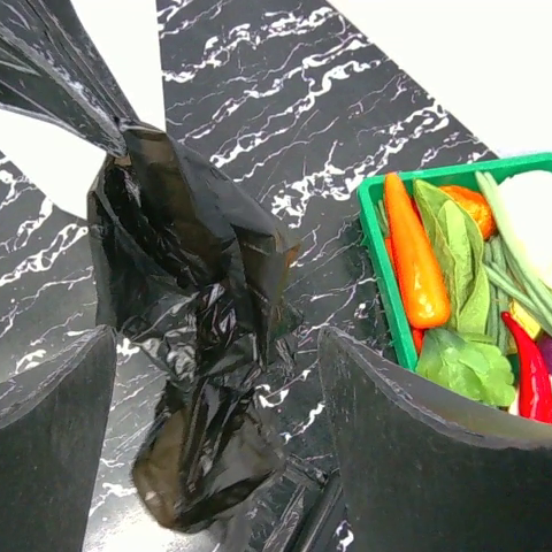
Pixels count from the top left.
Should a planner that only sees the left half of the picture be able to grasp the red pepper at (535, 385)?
no
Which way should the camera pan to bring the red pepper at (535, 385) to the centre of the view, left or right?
right
